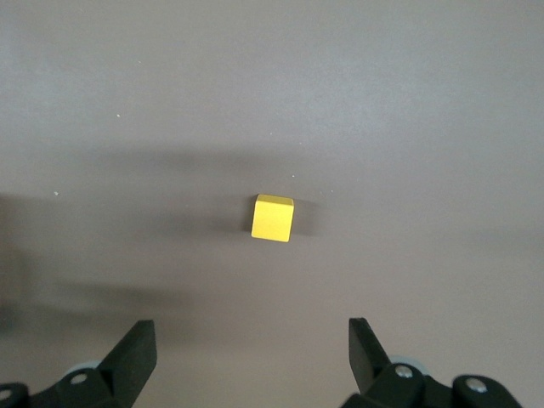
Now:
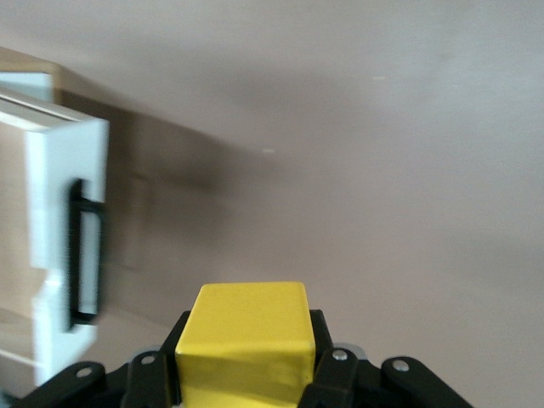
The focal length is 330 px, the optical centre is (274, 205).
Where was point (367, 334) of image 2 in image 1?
[197, 339]
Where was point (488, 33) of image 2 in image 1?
[180, 71]
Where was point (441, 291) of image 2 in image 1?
[236, 278]
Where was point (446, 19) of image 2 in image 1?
[148, 67]
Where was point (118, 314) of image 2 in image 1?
out of view
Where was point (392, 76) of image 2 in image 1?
[127, 114]
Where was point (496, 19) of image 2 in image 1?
[181, 61]
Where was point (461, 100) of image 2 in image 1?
[183, 121]
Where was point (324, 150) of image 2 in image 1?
[99, 185]
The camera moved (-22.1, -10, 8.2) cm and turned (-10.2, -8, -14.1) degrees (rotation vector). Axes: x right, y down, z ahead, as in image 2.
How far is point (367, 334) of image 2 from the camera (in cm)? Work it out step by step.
Match in image 1: (197, 339)
Lens distortion: small
Corrected for the turn = (197, 339) rotated by (10.2, 8, 14.1) degrees = (226, 257)
Disparity in x = 226 - 367 = -141 px
Pixels from centre = 226 - 274 = -48 px
Depth = (focal length * move right - pixels from centre * move ahead) / disparity = (330 * (-22.1) - (-48) * 8.2) / (-141) = (-7293 - (-393.6)) / (-141) = -6899.4 / (-141) = 48.9 cm
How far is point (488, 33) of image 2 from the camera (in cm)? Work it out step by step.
Match in image 1: (180, 71)
Lens distortion: small
Corrected for the turn = (180, 71) rotated by (10.2, 8, 14.1) degrees = (266, -14)
Disparity in x = 266 - 488 = -222 px
Pixels from centre = 266 - 274 = -8 px
Depth = (focal length * move right - pixels from centre * move ahead) / disparity = (330 * (-22.1) - (-8) * 8.2) / (-222) = (-7293 - (-65.6)) / (-222) = -7227.4 / (-222) = 32.6 cm
